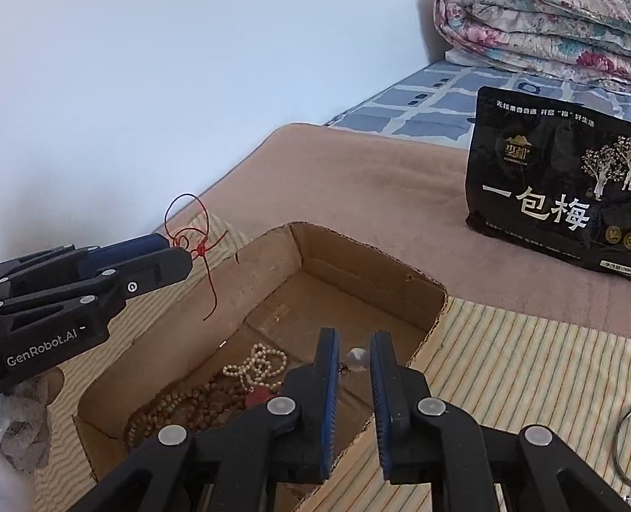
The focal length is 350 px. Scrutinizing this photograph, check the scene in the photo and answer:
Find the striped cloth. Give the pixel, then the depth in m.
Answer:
(546, 380), 0.210 m

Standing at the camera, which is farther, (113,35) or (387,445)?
(113,35)

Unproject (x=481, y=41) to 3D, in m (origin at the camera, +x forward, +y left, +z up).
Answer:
(0.790, -0.462, 0.618)

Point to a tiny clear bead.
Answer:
(357,358)

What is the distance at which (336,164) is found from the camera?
0.509 metres

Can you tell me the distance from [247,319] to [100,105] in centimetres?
34.4

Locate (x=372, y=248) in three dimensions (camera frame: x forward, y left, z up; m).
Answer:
(0.264, -0.043, 0.005)

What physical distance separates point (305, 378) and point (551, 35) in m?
1.077

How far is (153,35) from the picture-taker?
0.384 meters

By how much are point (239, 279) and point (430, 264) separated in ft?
0.590

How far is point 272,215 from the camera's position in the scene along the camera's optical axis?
443 millimetres

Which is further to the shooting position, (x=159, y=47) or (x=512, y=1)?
(x=512, y=1)

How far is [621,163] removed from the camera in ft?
0.692

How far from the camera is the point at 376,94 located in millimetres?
818

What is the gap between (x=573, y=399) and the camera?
19.1 centimetres

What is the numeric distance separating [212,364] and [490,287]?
0.258 m

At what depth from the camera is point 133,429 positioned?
9.48 inches

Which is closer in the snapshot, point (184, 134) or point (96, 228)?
point (96, 228)

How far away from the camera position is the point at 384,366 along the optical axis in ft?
0.302
